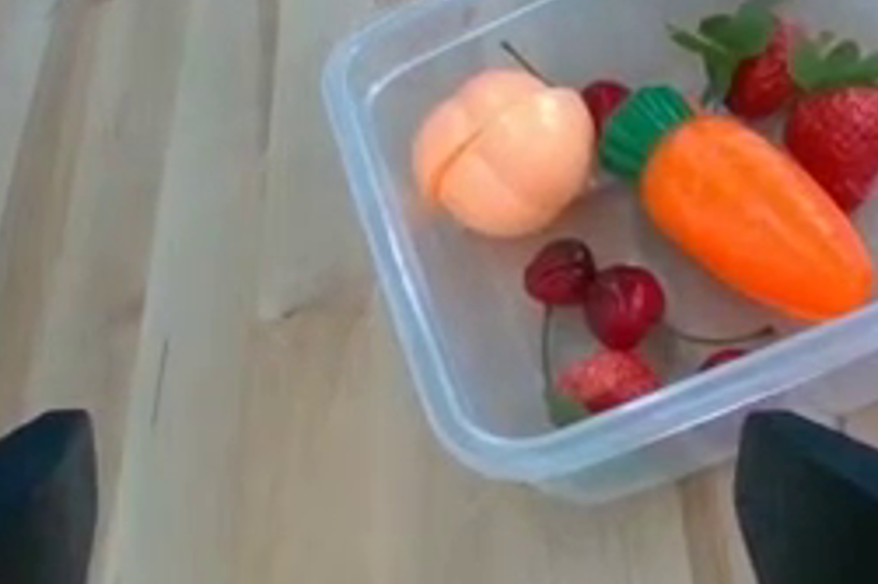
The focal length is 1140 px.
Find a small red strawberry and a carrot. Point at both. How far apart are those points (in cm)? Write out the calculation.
Small red strawberry: pixel (855, 110), depth ≈ 31.6 cm
Carrot: pixel (746, 215), depth ≈ 30.1 cm
Offset in the image plane ≈ 4.7 cm
Depth offset = 31.6 - 30.1 = 1.5 cm
Straight-line distance = √(offset in the image plane² + depth offset²) = √(4.7² + 1.5²) = 4.9 cm
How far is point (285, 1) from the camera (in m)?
0.493
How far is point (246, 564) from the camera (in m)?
0.336
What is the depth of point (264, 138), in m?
0.446
